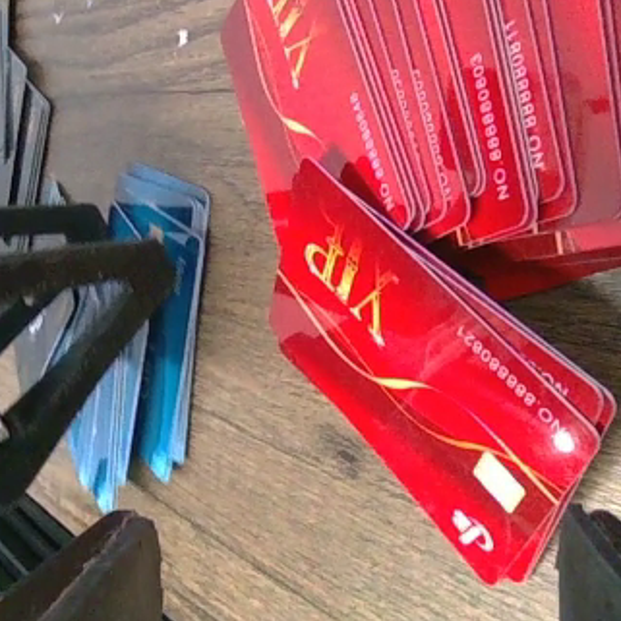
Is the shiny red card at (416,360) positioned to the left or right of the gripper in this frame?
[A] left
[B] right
B
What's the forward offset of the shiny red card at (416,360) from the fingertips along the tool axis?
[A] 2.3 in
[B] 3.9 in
A
